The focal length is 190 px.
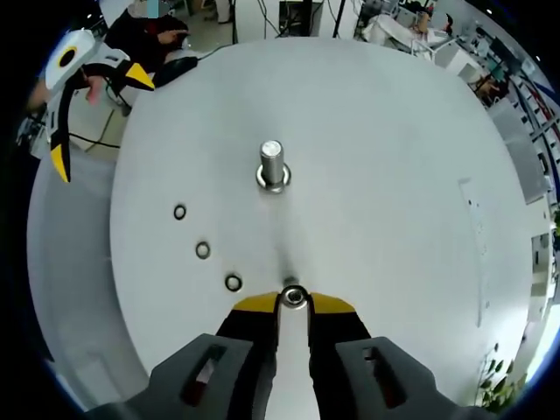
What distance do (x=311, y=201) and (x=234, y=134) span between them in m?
0.13

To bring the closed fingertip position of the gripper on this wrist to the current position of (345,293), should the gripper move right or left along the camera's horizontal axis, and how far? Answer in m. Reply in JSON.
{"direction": "right", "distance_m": 0.057}

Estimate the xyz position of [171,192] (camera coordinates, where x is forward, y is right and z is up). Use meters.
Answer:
(0.199, -0.145, 0.025)

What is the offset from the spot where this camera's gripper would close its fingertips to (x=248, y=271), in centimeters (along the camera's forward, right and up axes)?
(5.6, -4.4, 0.2)

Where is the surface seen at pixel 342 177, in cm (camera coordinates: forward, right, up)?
(20.8, 6.5, 4.2)

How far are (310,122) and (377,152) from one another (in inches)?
3.91

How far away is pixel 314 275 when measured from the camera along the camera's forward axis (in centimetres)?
18.2

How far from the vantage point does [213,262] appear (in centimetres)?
18.2

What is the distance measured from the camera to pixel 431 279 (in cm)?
18.0

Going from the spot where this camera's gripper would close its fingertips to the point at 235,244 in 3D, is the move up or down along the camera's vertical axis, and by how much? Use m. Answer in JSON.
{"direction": "up", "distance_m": 0.029}

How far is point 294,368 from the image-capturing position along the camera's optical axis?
15.5cm

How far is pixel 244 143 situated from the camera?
0.22m

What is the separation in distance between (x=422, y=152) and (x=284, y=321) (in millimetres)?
304

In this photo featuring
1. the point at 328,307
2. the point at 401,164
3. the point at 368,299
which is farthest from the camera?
the point at 401,164

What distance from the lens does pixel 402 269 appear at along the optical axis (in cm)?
18.4

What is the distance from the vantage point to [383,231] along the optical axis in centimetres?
19.4

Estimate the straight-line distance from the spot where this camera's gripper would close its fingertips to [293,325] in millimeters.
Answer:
71

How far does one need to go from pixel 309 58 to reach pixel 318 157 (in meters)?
0.25

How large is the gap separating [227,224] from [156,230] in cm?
9.8

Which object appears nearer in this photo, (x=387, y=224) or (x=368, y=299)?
(x=368, y=299)

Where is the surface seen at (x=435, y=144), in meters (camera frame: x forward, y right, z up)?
(0.232, 0.259, 0.120)

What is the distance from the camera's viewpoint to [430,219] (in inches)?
7.85

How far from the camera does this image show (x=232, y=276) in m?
0.18

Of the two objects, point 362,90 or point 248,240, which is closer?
point 248,240

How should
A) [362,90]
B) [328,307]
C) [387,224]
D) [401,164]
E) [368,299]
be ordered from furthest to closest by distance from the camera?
[362,90]
[401,164]
[387,224]
[368,299]
[328,307]

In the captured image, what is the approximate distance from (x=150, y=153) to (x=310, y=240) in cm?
25.9

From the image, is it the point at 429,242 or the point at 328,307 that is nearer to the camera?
the point at 328,307
